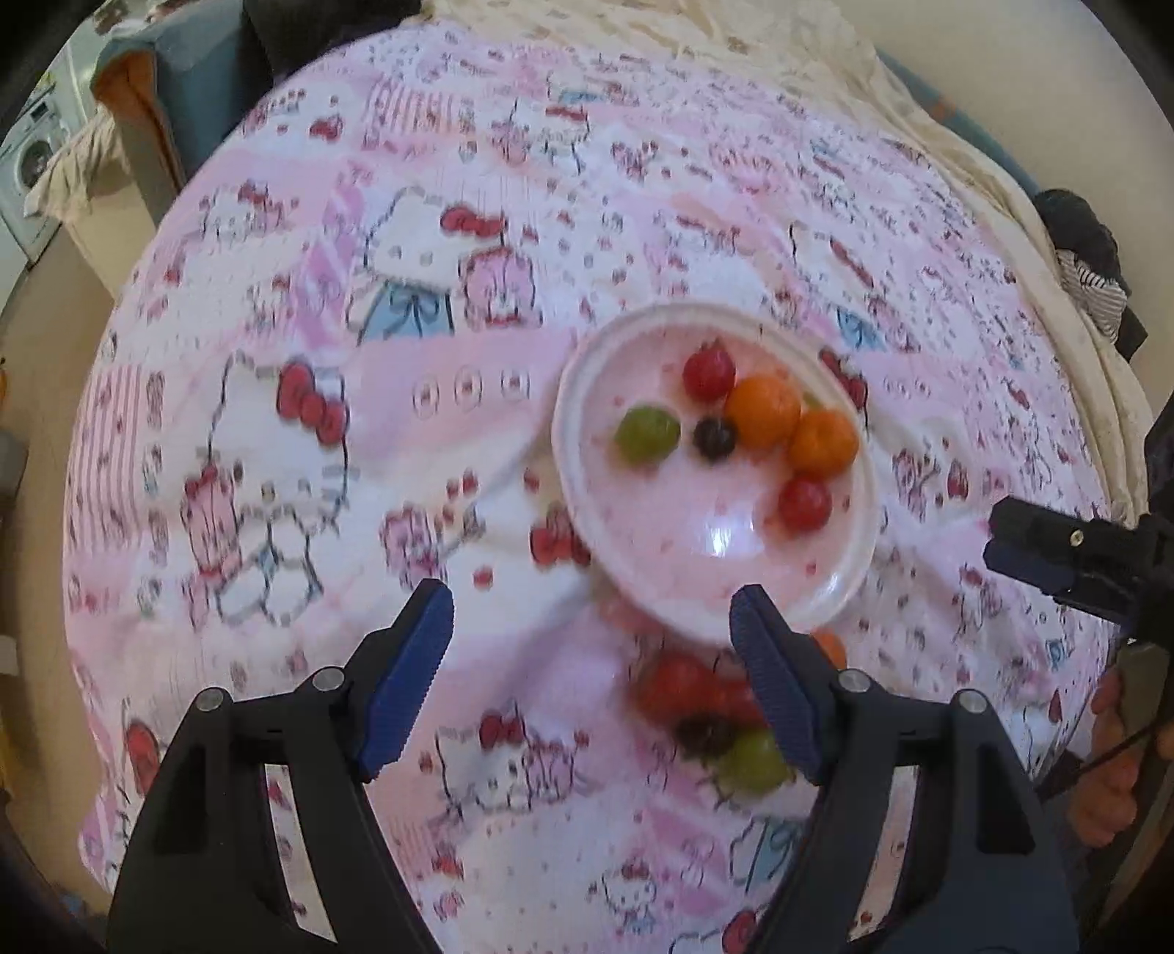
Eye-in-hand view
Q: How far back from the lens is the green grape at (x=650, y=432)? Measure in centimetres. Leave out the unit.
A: 21.5
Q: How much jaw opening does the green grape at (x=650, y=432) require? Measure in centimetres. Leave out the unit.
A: 3.2
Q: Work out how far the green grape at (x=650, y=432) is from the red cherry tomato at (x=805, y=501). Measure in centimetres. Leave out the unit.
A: 9.5
